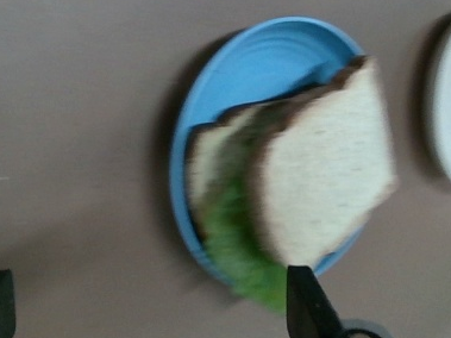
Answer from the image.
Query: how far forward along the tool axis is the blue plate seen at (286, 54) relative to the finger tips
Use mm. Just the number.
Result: 196
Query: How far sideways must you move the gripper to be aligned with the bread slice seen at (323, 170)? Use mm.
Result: right 110
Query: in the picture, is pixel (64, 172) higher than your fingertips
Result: yes
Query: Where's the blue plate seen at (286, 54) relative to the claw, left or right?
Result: right
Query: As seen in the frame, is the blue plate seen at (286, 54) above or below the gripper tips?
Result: above
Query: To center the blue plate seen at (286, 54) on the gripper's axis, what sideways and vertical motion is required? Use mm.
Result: right 89, up 83
